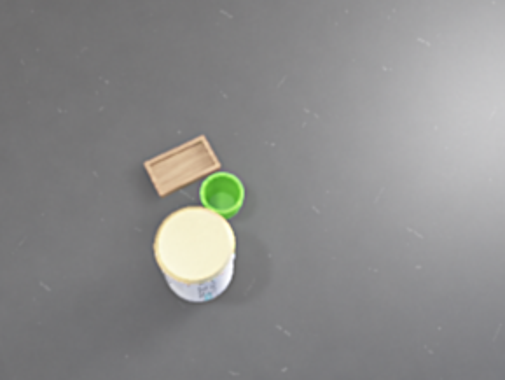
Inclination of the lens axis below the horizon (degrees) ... 70 deg
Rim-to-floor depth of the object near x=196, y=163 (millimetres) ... 8 mm
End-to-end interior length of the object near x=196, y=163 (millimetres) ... 70 mm
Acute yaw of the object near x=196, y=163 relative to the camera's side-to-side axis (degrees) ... 29 deg
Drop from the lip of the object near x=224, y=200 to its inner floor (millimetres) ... 43 mm
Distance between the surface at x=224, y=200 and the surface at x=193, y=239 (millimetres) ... 134 mm
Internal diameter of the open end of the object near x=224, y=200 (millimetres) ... 42 mm
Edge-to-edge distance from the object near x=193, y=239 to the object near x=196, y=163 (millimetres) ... 57 mm
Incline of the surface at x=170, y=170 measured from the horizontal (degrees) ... 1 deg
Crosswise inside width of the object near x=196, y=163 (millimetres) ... 37 mm
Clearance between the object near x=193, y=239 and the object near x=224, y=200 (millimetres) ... 18 mm
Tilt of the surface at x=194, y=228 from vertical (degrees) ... 90 deg
